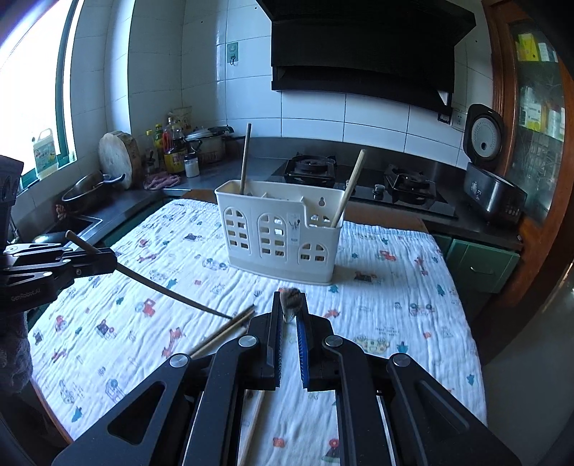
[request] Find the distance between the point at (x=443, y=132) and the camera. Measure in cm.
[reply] Looks like 81.7 centimeters.
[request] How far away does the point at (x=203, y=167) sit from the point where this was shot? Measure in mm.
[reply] It's 1025 millimeters away.
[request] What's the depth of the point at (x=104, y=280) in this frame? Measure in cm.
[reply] Its depth is about 33.9 centimeters.
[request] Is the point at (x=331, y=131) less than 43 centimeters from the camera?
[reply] no
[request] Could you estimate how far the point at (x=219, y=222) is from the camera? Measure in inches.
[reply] The depth is 20.9 inches.
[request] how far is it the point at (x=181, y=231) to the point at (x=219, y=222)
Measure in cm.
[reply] It comes to 9.9 centimeters.
